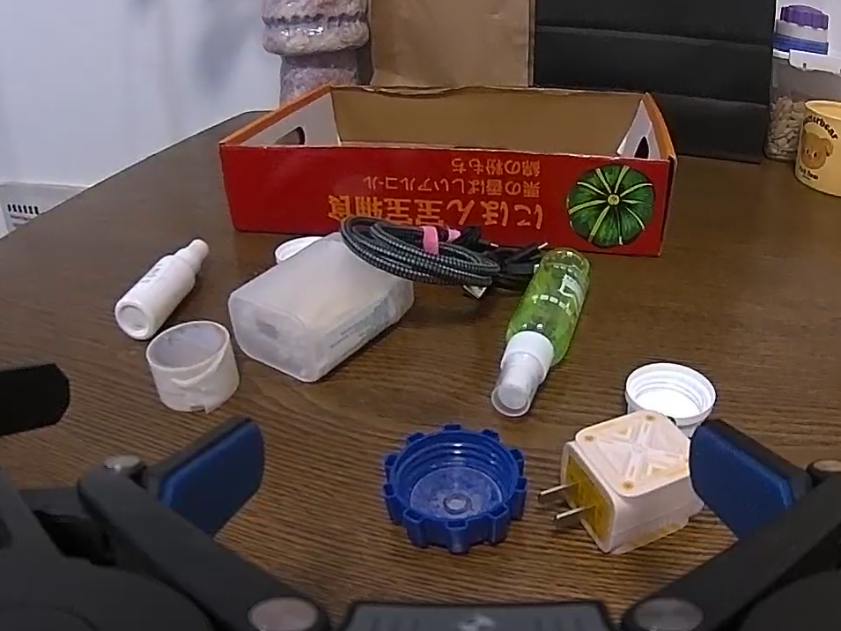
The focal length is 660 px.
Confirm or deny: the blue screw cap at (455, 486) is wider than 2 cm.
Yes
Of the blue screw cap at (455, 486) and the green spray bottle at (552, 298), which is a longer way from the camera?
The green spray bottle
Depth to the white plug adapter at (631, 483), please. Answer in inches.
8.3 in
